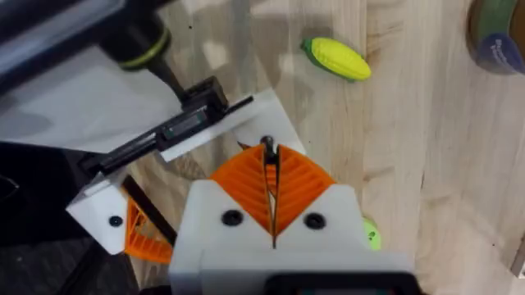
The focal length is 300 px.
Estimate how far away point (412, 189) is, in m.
0.447
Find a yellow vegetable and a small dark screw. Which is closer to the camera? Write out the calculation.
Yellow vegetable: at (329, 53), depth ≈ 34.0 cm
Small dark screw: at (232, 216), depth ≈ 12.5 cm
Depths: 12.5 < 34.0
Closer to the camera: small dark screw
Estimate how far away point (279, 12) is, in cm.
34.9
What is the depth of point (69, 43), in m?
0.072
